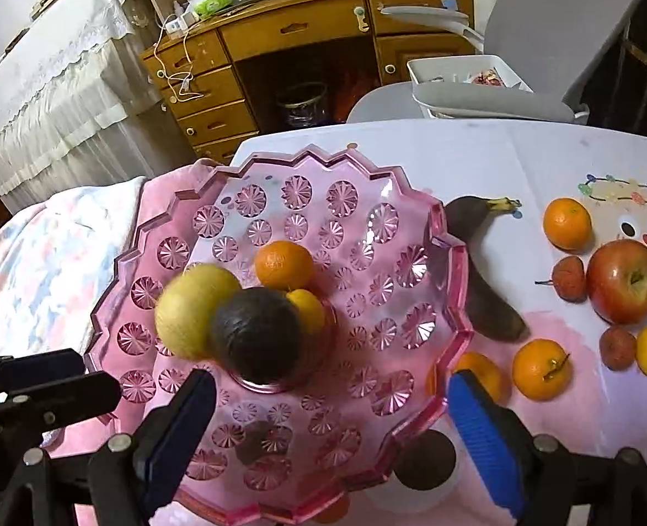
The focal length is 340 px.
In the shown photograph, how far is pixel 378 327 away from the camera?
0.729ft

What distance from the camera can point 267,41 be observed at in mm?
950

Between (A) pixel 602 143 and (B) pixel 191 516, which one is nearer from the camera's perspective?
(B) pixel 191 516

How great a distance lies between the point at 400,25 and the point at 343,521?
1.177 metres

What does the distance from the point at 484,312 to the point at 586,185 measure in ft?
0.707

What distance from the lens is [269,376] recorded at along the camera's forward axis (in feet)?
0.620

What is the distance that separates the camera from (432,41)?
886mm

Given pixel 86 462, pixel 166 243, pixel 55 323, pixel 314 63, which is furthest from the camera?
pixel 314 63

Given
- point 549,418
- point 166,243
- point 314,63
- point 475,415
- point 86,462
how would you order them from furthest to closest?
point 314,63 → point 166,243 → point 549,418 → point 475,415 → point 86,462

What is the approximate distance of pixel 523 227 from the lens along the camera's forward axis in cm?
26.3

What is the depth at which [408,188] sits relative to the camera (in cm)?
22.6

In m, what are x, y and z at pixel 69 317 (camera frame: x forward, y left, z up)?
(0.515, 0.495, -0.097)

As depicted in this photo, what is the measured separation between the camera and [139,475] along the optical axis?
6.2cm

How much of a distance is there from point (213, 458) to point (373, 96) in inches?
34.59

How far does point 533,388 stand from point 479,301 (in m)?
0.071

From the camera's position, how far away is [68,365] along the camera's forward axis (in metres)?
0.143

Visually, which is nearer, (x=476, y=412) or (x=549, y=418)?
(x=476, y=412)

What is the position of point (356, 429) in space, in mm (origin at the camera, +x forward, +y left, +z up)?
(168, -18, -90)

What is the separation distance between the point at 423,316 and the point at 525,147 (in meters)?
0.270

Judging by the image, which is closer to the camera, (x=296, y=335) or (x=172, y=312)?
(x=296, y=335)

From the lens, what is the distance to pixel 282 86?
1429 mm

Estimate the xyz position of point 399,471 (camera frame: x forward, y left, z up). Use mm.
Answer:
(183, -48, -133)

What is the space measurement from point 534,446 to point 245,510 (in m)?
0.136
